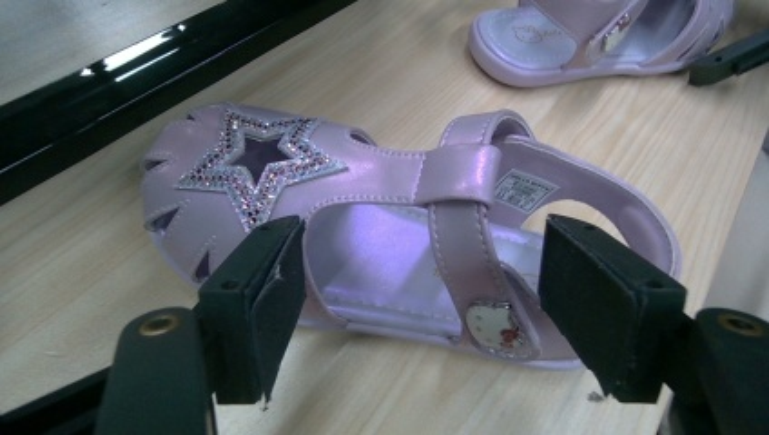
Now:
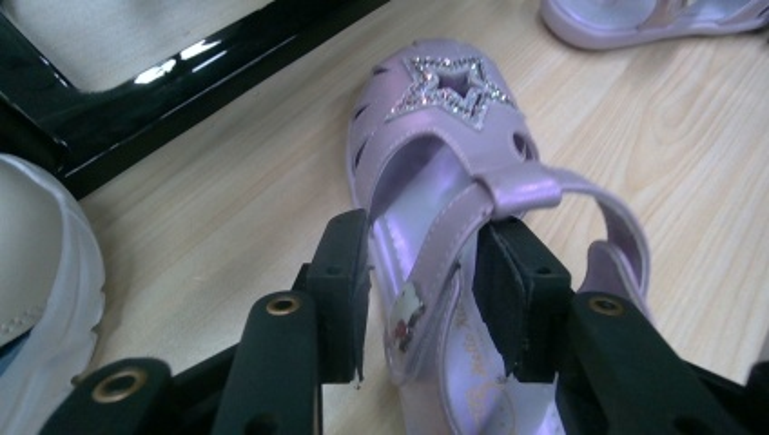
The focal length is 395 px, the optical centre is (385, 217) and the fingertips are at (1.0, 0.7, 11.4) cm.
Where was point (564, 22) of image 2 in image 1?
[490, 59]
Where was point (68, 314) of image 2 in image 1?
out of view
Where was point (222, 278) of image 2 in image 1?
[85, 350]
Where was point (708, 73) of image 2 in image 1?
[631, 114]
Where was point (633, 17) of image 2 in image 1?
[557, 57]
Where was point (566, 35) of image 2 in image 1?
[493, 71]
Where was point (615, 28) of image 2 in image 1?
[540, 67]
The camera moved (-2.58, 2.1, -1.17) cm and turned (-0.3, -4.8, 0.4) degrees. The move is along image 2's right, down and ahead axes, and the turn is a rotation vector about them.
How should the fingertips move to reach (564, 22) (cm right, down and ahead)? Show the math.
Match in image 1: (490, 59)
Lens distortion: small
Without the rotation = (490, 59) rotated by (0.3, 4.8, -0.4) degrees = (525, 52)
Parallax in x = 525 - 564 = -39 px
Pixels from centre = 525 - 385 = 140 px
Depth = (focal length · move right - pixels from centre · move ahead) / parallax = (395 · (-2.58) - 140 · (-1.17)) / (-39) = (-1019.1 - (-163.8)) / (-39) = -855.3 / (-39) = 21.9 cm
Right of the camera ≈ 10.1 cm
Down from the camera ≈ -10.9 cm
Offset = (right, down, depth) - fingertips = (10.1, -10.9, 21.9) - (1.0, 0.7, 11.4) = (9.1, -11.6, 10.5) cm
Between the fingers? no
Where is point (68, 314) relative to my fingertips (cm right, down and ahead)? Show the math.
Match in image 1: out of view, so can't triangulate
Estimated depth ≈ 12.0 cm
Right of the camera ≈ -9.8 cm
Down from the camera ≈ 3.0 cm
Offset = (right, down, depth) - fingertips = (-9.8, 3.0, 12.0) - (1.0, 0.7, 11.4) = (-10.8, 2.3, 0.6) cm
Between the fingers? no
